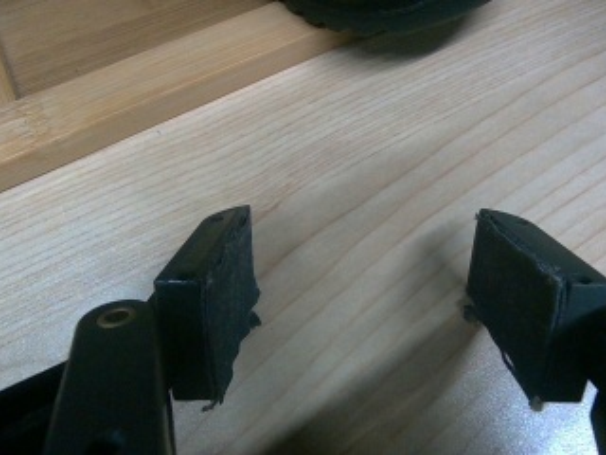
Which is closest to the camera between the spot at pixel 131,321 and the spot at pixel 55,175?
spot at pixel 131,321
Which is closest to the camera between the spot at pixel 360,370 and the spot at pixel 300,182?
spot at pixel 360,370
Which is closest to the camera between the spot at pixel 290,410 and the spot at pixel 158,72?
spot at pixel 290,410
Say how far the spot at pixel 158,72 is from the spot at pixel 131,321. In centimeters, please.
9.1
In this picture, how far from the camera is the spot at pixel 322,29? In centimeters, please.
13.5
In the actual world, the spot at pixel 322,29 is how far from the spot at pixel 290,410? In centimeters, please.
11.5
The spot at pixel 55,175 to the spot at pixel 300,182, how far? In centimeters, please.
7.3
